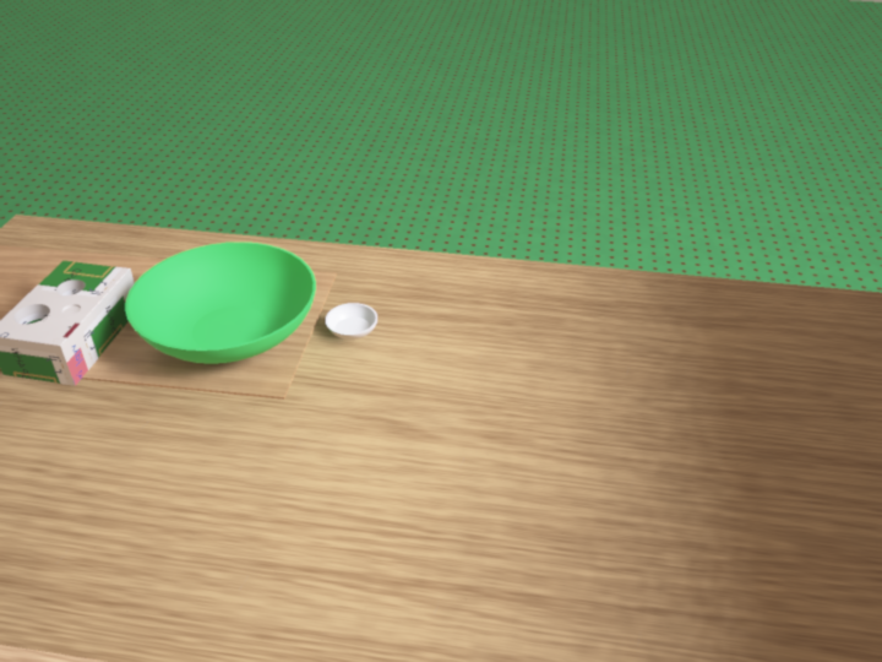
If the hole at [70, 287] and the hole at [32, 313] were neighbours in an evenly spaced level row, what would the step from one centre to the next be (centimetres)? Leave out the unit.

5

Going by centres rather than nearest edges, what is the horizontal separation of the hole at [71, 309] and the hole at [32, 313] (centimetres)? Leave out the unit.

4

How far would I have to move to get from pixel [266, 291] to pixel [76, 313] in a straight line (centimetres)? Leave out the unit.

20

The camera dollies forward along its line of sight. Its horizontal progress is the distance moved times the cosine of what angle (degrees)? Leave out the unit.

38

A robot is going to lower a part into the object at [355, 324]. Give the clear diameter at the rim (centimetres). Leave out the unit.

5

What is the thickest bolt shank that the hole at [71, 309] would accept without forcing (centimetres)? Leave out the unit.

2

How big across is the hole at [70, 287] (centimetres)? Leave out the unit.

3

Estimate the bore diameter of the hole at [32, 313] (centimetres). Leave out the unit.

3

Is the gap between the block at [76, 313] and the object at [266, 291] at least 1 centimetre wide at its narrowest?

yep

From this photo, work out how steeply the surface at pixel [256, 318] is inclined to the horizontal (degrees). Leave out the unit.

0

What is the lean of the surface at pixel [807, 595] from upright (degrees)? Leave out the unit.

90

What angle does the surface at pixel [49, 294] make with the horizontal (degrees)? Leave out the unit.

0

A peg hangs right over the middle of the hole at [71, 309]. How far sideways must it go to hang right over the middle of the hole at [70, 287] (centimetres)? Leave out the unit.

4

